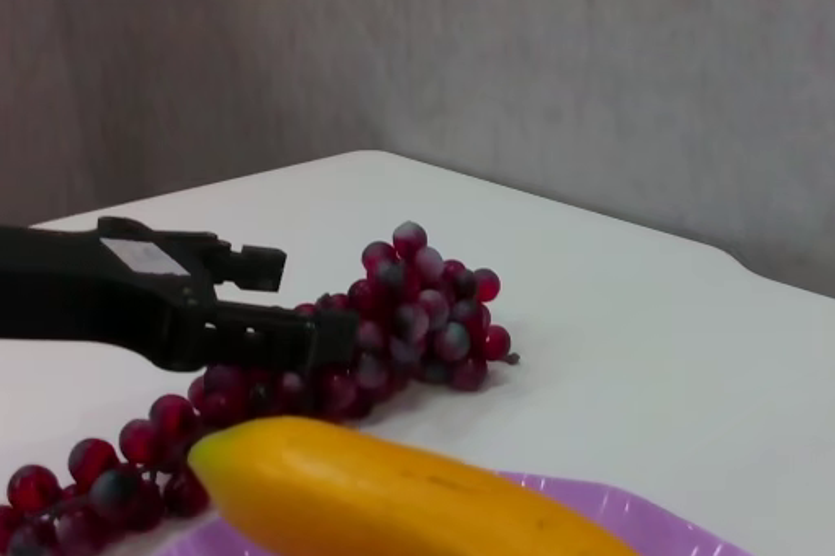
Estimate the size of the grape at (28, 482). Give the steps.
True size ≈ 1.9 cm
Edge pixels: (21, 467), (42, 508)
Size in the image = sqrt((42 - 21)^2 + (508 - 467)^2) = 46 px
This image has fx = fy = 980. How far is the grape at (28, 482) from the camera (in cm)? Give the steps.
Distance from the camera = focal length * true size / size in the image = 980 * 1.9 / 46 = 40.5 cm
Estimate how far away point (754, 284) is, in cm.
64.3
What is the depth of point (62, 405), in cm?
50.9
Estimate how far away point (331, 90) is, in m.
0.98
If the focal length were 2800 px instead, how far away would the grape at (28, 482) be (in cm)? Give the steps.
Distance from the camera = focal length * true size / size in the image = 2800 * 1.9 / 46 = 115.7 cm
